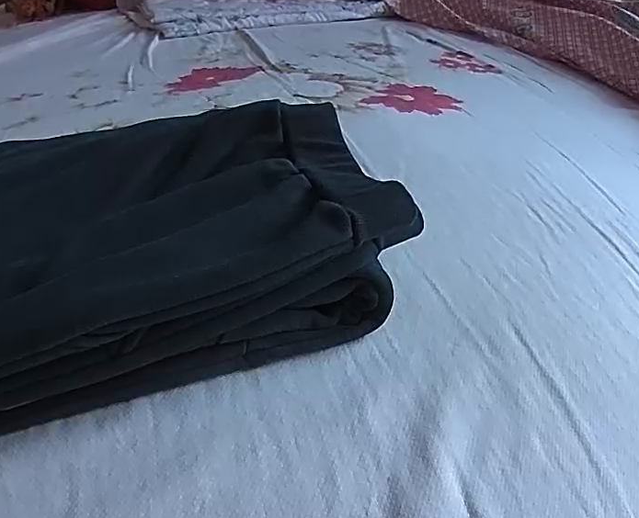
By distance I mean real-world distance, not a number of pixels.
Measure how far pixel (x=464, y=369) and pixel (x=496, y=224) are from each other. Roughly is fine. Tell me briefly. The distance of pixel (x=464, y=369) from pixel (x=496, y=224) is about 15 centimeters.
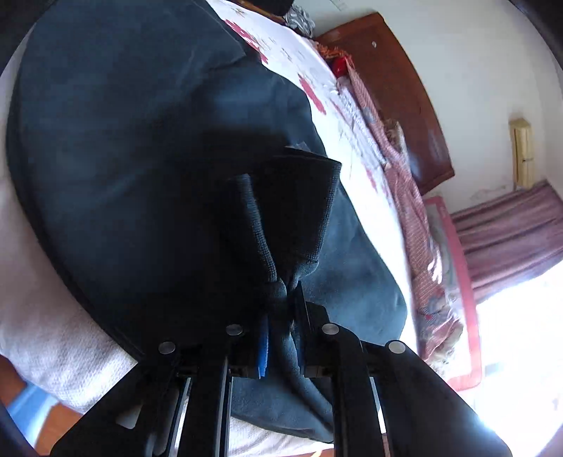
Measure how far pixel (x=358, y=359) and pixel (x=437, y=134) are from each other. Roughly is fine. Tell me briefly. The distance of pixel (x=358, y=359) from pixel (x=437, y=134) is about 228 centimeters.
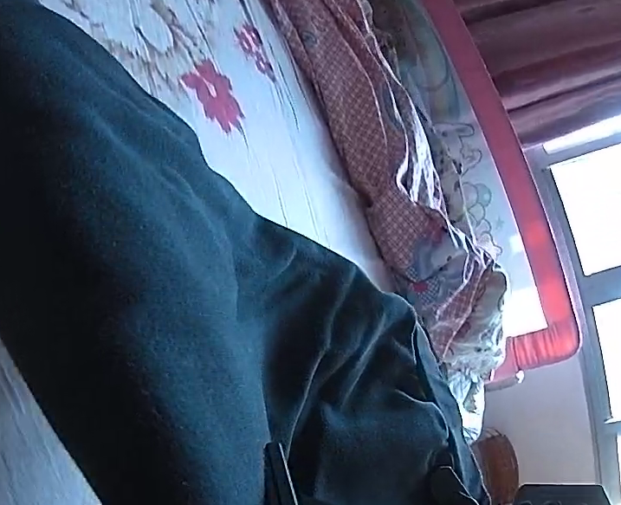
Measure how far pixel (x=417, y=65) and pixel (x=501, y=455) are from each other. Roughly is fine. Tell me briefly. The distance of pixel (x=417, y=65) from pixel (x=501, y=455) is about 155 centimeters.
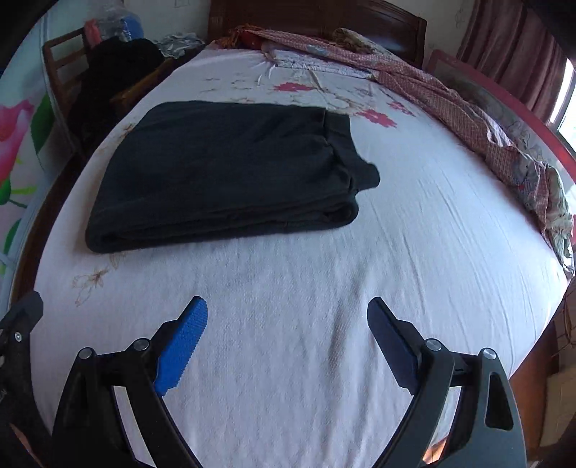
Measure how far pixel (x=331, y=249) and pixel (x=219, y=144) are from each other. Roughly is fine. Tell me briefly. The distance of pixel (x=331, y=249) from pixel (x=219, y=144) is about 16 centimeters.
